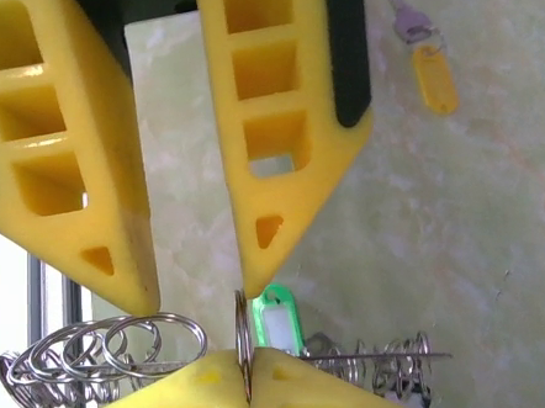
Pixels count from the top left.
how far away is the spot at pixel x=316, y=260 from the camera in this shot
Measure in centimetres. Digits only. 26.8
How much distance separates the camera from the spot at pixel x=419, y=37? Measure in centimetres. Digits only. 31.9
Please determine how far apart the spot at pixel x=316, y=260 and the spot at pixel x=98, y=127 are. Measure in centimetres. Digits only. 20.3
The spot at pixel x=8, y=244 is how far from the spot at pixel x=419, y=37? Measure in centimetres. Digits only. 28.5
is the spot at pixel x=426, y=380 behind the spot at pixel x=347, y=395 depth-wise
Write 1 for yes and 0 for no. 1
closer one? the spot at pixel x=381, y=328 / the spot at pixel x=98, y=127 spot at pixel x=98, y=127
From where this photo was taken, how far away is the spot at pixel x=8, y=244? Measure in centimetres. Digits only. 25.7
